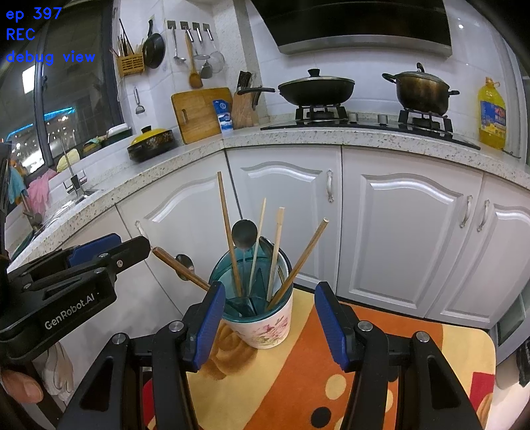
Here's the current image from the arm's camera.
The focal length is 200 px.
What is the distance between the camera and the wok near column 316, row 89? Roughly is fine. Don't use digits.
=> fifty-nine centimetres
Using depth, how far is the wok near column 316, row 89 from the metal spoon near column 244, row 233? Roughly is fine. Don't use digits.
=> sixty-four centimetres
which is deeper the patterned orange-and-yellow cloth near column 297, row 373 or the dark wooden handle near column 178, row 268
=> the patterned orange-and-yellow cloth
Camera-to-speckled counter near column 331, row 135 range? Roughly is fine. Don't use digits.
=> forty-nine centimetres
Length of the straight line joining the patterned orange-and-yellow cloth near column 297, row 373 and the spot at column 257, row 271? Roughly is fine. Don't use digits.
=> eighteen centimetres
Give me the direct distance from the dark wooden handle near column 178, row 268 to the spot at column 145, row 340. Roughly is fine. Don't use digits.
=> sixteen centimetres
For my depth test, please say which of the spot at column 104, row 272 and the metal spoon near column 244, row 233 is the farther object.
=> the metal spoon near column 244, row 233
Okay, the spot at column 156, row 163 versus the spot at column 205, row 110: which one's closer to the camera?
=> the spot at column 156, row 163
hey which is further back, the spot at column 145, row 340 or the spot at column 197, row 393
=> the spot at column 197, row 393
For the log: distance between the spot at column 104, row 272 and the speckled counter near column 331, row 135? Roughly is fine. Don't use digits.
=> fifty-six centimetres
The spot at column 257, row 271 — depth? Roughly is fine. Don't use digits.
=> thirty-two centimetres
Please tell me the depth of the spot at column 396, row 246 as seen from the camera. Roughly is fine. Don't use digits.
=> fifty-eight centimetres
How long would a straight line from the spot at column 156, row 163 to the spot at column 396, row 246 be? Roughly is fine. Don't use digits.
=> eighty-three centimetres
